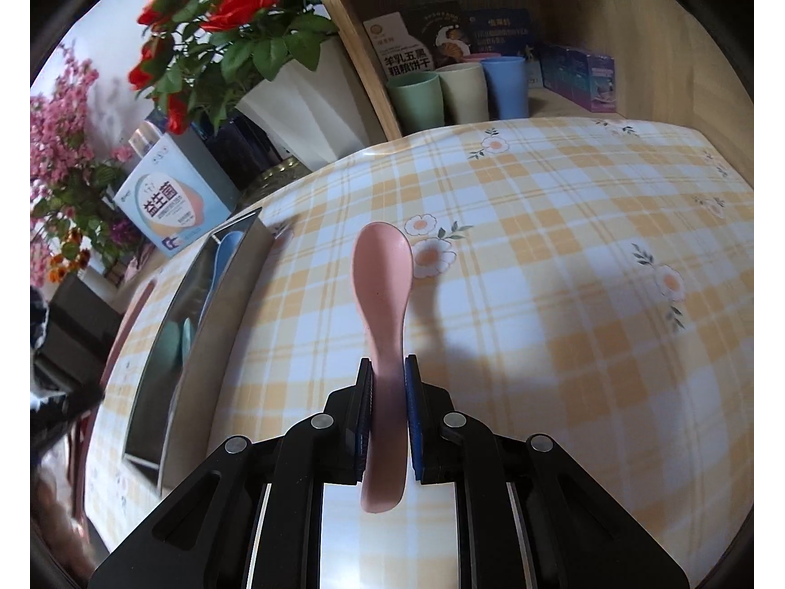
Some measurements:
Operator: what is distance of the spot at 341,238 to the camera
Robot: 244 mm
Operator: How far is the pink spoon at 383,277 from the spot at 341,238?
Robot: 115 mm
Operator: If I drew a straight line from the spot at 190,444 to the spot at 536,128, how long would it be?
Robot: 463 mm
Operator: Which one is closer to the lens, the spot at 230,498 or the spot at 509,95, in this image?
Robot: the spot at 230,498
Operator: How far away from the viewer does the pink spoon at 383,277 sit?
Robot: 144 mm
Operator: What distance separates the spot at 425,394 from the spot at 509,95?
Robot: 418 mm
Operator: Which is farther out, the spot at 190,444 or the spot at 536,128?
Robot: the spot at 536,128
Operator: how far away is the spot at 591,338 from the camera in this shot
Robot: 120 mm
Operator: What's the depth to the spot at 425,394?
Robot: 92 mm
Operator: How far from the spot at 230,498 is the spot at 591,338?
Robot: 166 mm
